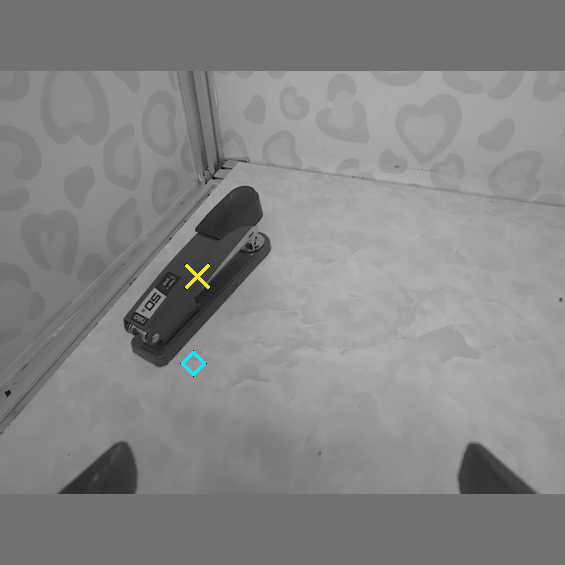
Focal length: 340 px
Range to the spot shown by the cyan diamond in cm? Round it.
The spot shown by the cyan diamond has a depth from the camera of 25 cm.
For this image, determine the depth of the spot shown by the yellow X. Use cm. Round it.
The spot shown by the yellow X lies at roughly 25 cm from the camera.
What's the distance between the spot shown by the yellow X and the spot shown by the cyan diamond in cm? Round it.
A straight line from the spot shown by the yellow X to the spot shown by the cyan diamond would be 6 cm long.
